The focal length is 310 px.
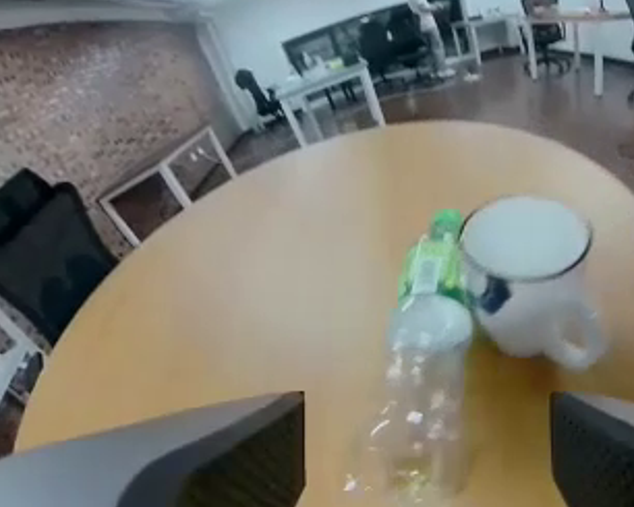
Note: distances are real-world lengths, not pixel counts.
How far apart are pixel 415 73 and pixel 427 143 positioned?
201.53 inches

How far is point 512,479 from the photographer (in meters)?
0.132

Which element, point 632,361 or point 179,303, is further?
point 179,303

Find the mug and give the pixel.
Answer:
[529,276]

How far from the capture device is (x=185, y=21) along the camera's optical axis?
176.74 inches

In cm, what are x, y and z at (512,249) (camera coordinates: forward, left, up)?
(14.9, -10.6, 0.2)

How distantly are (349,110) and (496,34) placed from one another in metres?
3.194

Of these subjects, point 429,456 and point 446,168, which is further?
point 446,168

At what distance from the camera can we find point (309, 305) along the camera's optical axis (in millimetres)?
332

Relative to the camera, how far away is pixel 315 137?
12.420ft

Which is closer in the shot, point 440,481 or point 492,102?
point 440,481

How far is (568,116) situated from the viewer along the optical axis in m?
1.771

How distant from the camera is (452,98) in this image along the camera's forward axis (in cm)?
309.0

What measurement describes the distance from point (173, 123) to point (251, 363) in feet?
14.424

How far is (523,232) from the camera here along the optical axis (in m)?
0.151

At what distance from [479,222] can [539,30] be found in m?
4.382

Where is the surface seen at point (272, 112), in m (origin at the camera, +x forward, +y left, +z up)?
(4.990, 0.803, 2.239)

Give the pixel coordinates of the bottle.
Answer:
(415, 377)

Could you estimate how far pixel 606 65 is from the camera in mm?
2349
